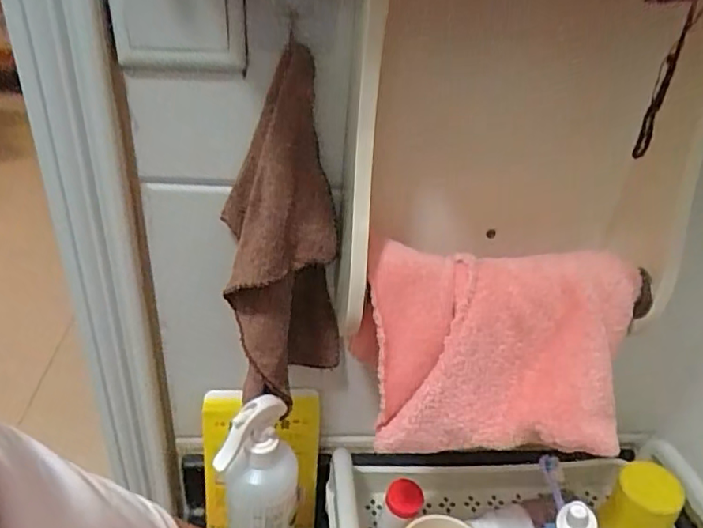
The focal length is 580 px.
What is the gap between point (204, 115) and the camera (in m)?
0.43

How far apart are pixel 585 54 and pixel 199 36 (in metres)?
0.25

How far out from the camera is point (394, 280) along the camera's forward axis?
0.42 meters

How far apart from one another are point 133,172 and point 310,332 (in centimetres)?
20.1

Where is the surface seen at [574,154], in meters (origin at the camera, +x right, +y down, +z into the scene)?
(0.164, -0.080, 0.424)

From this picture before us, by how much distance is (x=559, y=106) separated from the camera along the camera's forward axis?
1.102 ft

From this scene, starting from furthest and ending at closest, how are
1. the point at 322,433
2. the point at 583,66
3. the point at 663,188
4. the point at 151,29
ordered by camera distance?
the point at 322,433, the point at 663,188, the point at 151,29, the point at 583,66

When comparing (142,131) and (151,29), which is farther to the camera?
(142,131)

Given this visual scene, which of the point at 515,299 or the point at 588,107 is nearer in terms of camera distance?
the point at 588,107

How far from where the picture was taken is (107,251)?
0.48 meters

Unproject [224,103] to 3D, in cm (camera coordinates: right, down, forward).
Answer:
(-9.3, -11.8, 42.2)

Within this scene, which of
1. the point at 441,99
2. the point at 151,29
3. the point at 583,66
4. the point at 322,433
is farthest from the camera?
the point at 322,433

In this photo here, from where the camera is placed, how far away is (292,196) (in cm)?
41.4

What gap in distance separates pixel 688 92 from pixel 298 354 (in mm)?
374

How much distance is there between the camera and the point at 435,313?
41.3cm

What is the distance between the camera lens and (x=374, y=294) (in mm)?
411

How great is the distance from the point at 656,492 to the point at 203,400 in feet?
1.40

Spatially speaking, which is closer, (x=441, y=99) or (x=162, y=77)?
(x=441, y=99)

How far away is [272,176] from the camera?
0.41 metres

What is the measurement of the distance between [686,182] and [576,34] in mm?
306

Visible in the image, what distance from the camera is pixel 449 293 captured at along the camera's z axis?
0.41 m

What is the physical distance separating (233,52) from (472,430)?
322 mm

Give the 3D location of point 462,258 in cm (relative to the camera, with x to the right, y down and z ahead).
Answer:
(8.3, -0.4, 43.2)
